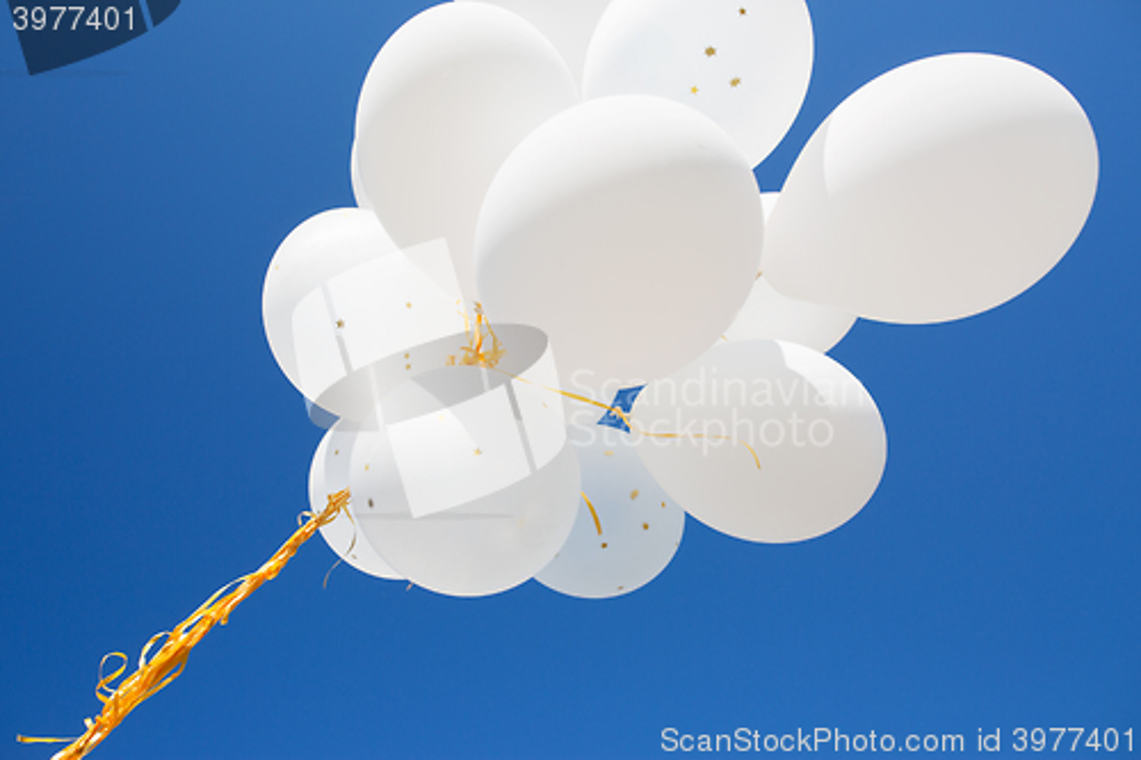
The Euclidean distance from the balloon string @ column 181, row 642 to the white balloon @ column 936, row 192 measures 79 cm.
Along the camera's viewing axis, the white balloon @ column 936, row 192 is 71 cm out.
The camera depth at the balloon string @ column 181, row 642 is 74 cm.
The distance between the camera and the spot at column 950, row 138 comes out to 70 cm.
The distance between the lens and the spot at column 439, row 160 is 79 cm.
